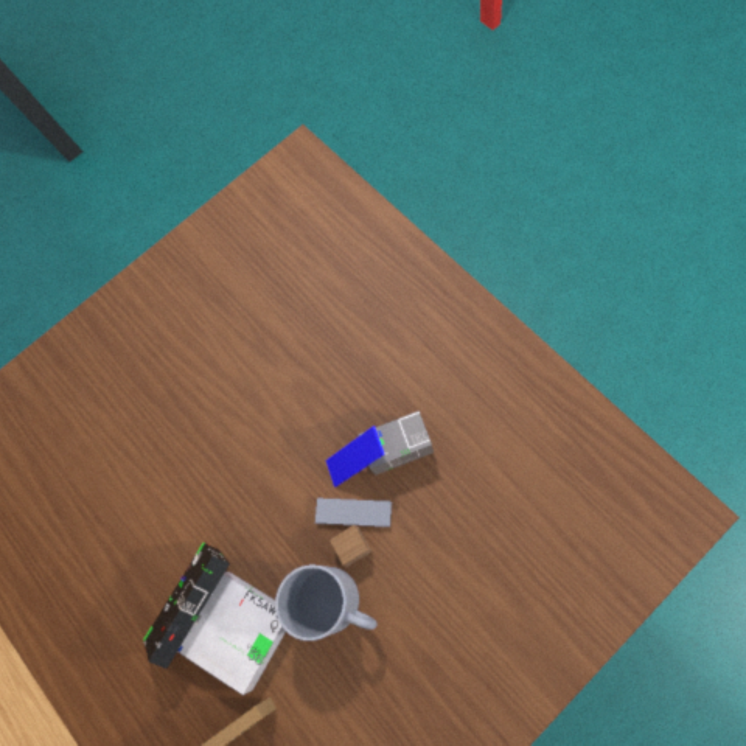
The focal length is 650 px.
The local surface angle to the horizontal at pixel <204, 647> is 0°.
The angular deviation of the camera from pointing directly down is 20°.
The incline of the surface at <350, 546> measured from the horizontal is 0°.
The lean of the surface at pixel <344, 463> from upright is 46°.
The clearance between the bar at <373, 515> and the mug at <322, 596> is 5.7 centimetres.
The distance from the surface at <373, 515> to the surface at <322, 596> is 12.6 centimetres.
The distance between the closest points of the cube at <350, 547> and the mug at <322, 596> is 0.8 centimetres.
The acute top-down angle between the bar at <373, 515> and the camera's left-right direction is 4°.
